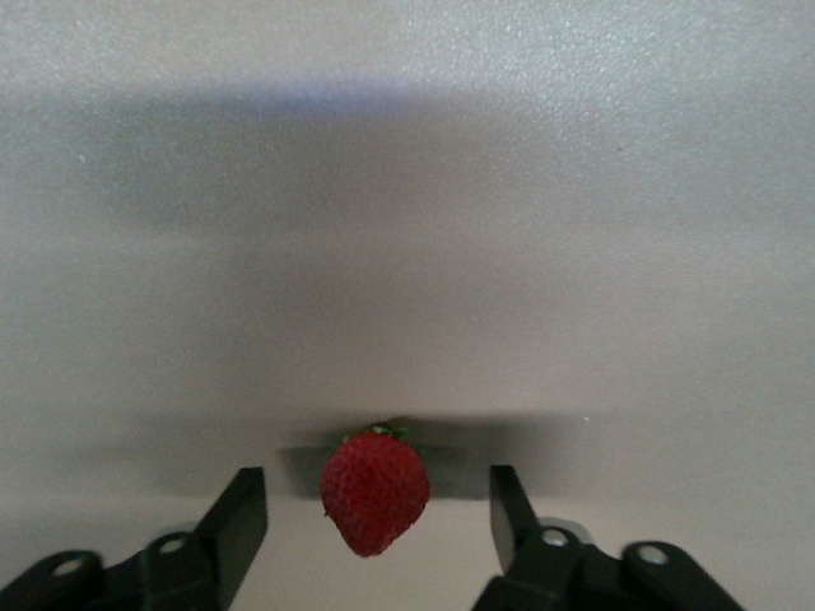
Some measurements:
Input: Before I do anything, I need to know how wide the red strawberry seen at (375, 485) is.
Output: 0.030 m
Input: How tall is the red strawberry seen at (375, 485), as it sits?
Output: 0.027 m
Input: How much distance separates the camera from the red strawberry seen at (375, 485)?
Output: 0.134 m
